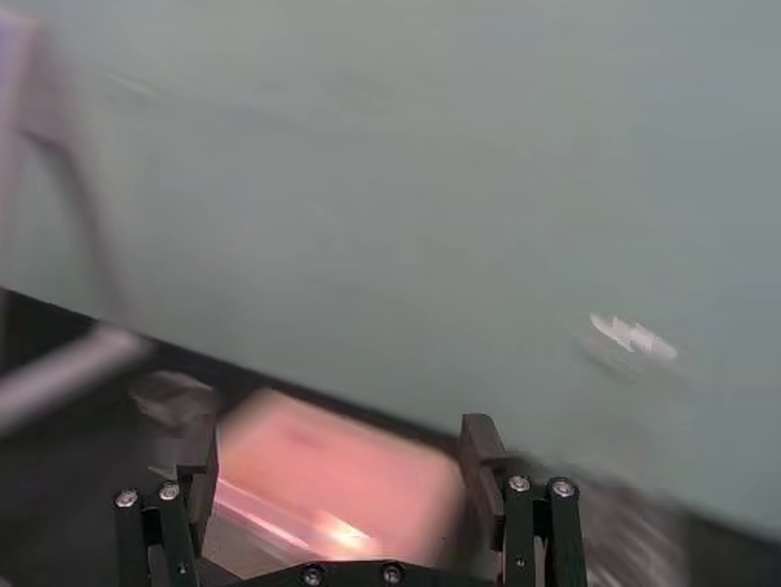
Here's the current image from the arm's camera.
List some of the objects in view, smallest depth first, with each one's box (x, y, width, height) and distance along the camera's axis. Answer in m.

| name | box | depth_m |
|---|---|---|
| clear plastic bottle | [573, 317, 115, 270] | 0.251 |
| pink box | [205, 391, 258, 187] | 0.302 |

